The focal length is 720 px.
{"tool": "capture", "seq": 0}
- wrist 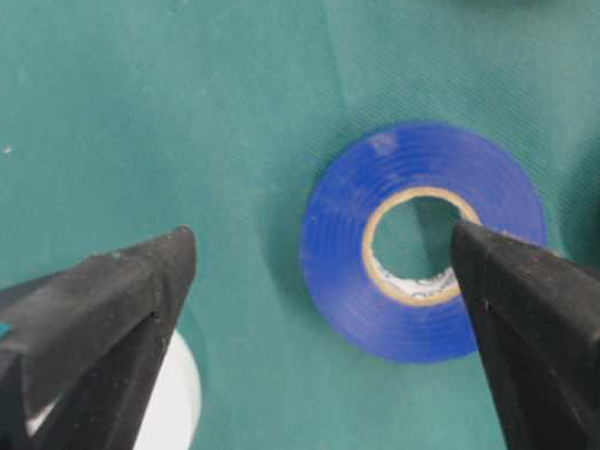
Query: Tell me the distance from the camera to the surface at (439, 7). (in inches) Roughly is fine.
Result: 9 in
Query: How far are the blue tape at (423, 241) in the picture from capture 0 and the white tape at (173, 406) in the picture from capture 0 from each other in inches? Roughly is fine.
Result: 4 in
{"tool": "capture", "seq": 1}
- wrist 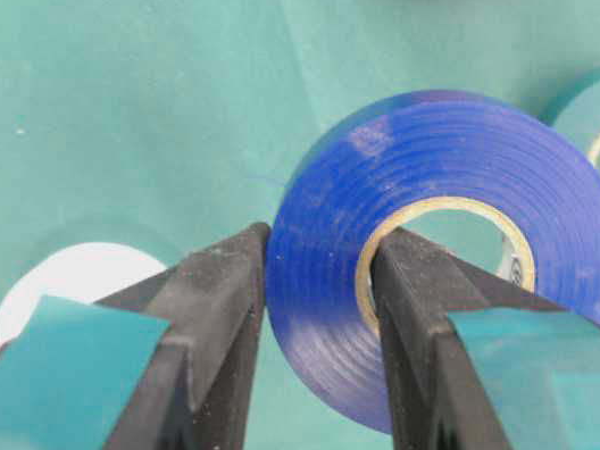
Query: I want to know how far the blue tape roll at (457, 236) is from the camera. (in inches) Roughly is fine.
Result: 11 in
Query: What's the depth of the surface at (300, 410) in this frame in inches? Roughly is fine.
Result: 12 in
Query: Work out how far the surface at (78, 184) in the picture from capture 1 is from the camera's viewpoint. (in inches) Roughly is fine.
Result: 11 in
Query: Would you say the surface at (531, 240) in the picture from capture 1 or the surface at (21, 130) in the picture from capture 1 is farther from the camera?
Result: The surface at (21, 130) in the picture from capture 1
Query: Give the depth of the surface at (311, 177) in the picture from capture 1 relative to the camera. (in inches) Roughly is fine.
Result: 5 in
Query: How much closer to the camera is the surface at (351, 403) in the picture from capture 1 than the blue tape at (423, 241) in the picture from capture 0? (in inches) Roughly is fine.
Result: 4 in
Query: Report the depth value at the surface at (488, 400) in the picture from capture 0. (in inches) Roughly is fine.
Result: 10 in
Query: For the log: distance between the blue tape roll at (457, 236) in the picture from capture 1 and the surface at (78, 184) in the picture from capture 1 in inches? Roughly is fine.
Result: 6 in
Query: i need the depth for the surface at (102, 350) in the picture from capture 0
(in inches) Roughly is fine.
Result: 5 in
